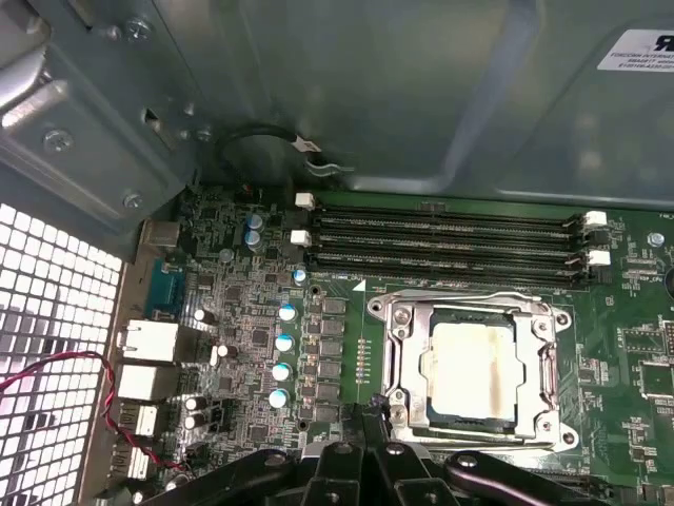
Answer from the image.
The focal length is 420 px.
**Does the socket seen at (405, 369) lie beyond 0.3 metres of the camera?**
No.

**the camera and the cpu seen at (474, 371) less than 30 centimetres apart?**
Yes.

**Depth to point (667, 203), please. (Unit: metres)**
0.222 metres.

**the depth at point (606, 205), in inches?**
8.9 inches.

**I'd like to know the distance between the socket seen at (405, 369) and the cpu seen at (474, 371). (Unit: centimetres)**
3.3 centimetres.

